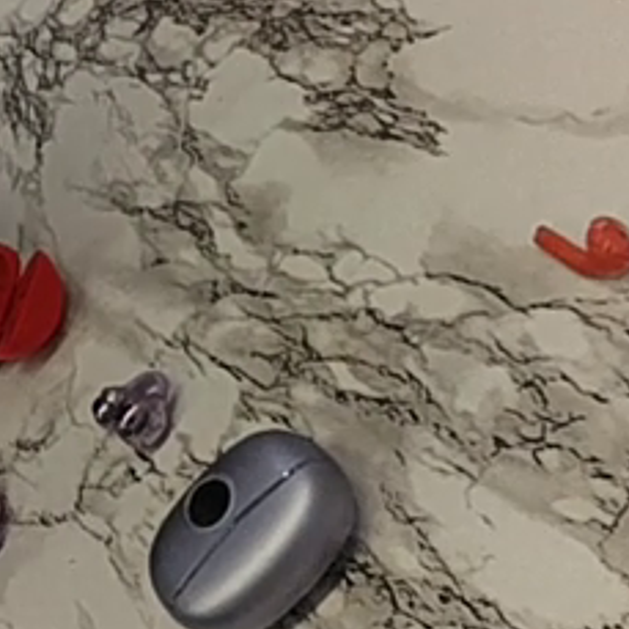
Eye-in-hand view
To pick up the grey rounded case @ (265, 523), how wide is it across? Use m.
0.061
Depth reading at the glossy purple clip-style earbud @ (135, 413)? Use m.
0.315
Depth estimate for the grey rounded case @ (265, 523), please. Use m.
0.242
